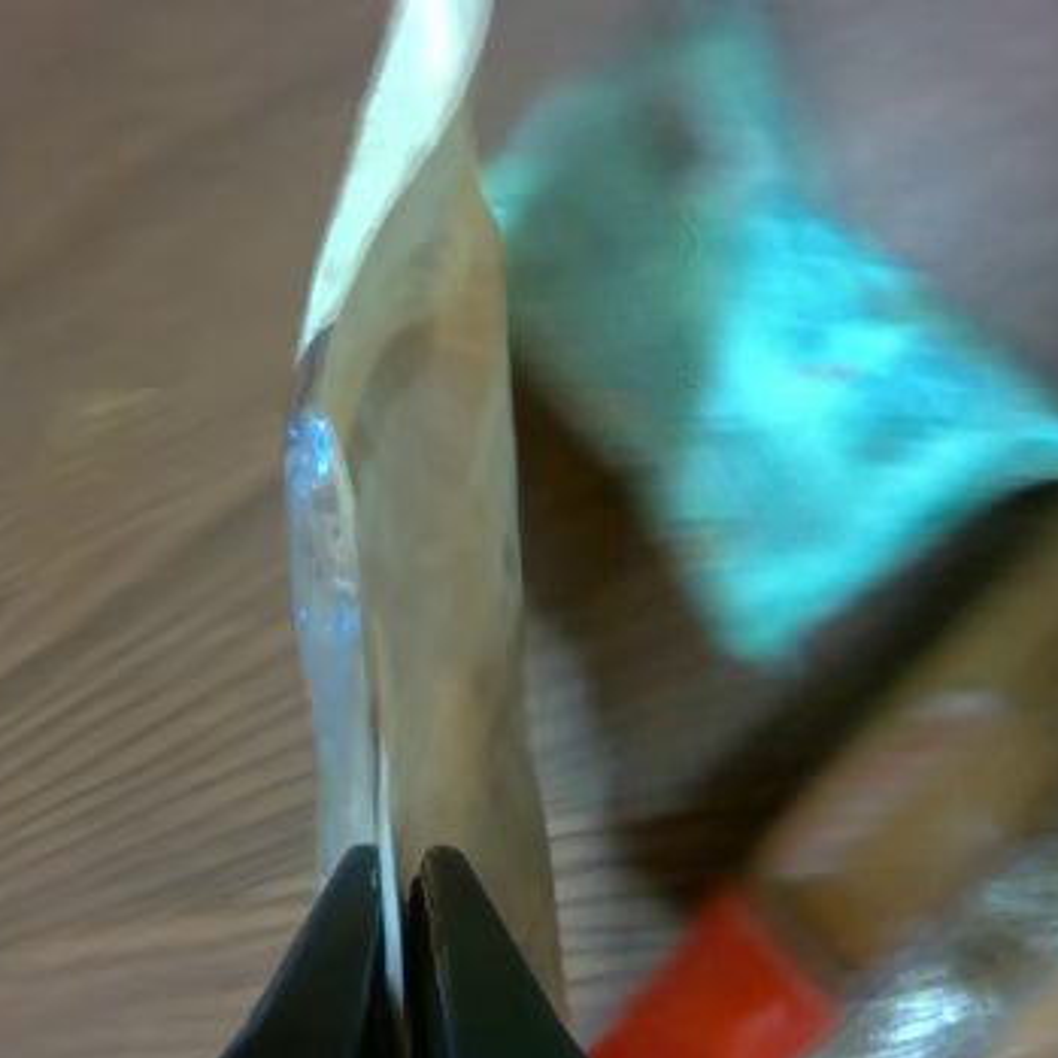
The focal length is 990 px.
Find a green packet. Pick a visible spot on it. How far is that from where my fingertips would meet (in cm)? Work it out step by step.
Where the fingertips would meet: at (398, 902), depth ≈ 9.5 cm
Green packet: at (816, 422), depth ≈ 22.0 cm
Ahead = object depth − fingertip depth = 22.0 − 9.5 = 12.5 cm
Right of the fingertips ≈ 9.4 cm
Down from the fingertips ≈ -6.1 cm
Straight-line distance = √(ahead² + right² + down²) = √(12.5² + 9.4² + (-6.1)²) = 16.8 cm
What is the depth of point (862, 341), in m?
0.214
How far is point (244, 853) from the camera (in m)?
0.305
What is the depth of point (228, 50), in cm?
27.4
